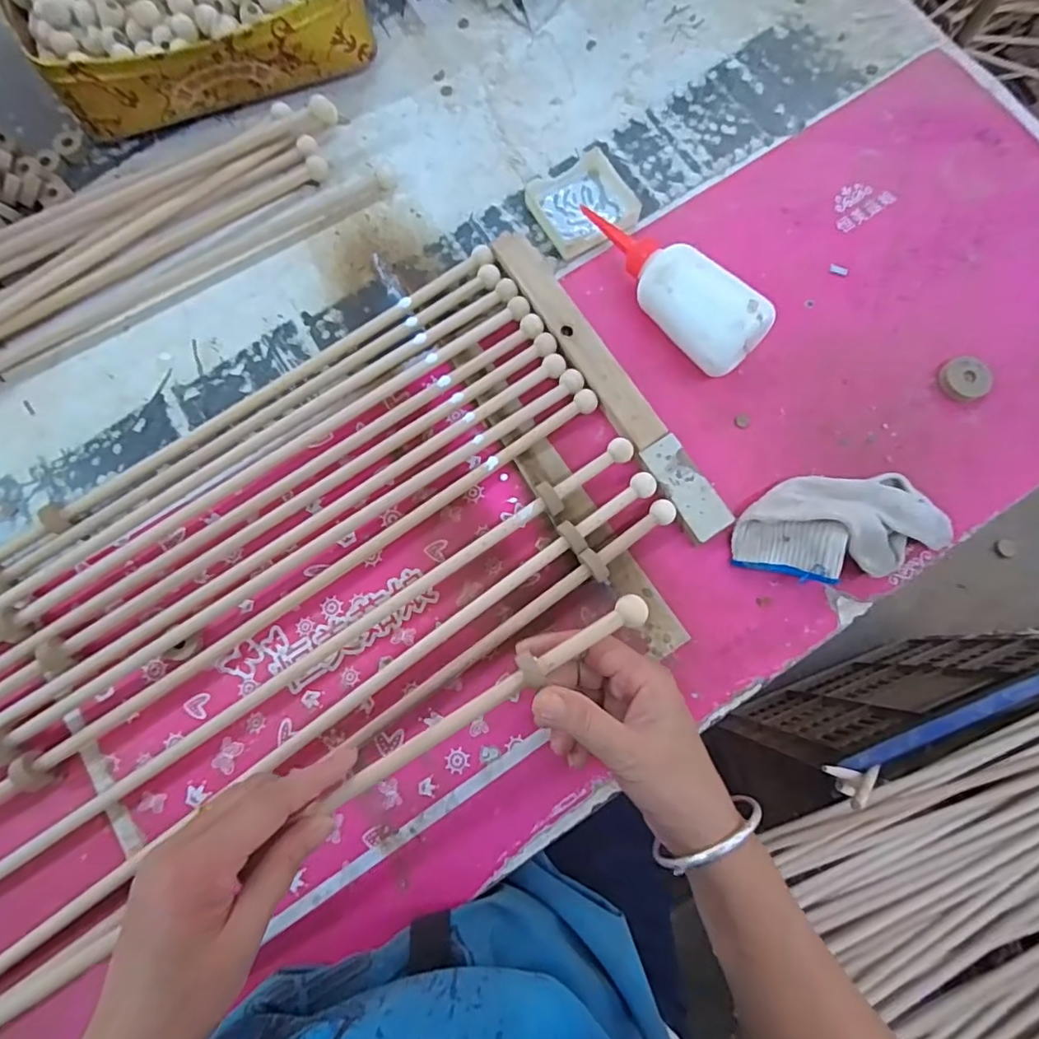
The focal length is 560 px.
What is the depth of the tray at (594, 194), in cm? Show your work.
Edges: (541, 228), (624, 182)
Physical span: about 8.1 cm
Span in the image = sqrt((624 - 541)^2 + (228 - 182)^2) = 95 px
Distance from the camera = focal length * physical span / span in the image = 560 * 8.1 / 95 = 47.7 cm
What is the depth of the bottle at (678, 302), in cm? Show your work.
Edges: (581, 206), (745, 358)
Physical span: about 17.5 cm
Span in the image = sqrt((745 - 581)^2 + (358 - 206)^2) = 224 px
Distance from the camera = focal length * physical span / span in the image = 560 * 17.5 / 224 = 43.8 cm
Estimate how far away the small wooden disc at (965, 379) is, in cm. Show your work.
Edges: (936, 379), (993, 379)
Physical span: about 4.5 cm
Span in the image = 993 - 936 = 57 px
Distance from the camera = focal length * physical span / span in the image = 560 * 4.5 / 57 = 44.2 cm
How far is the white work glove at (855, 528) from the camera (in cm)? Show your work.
Edges: (731, 536), (953, 528)
Physical span: about 16.1 cm
Span in the image = sqrt((953 - 731)^2 + (536 - 528)^2) = 222 px
Distance from the camera = focal length * physical span / span in the image = 560 * 16.1 / 222 = 40.6 cm
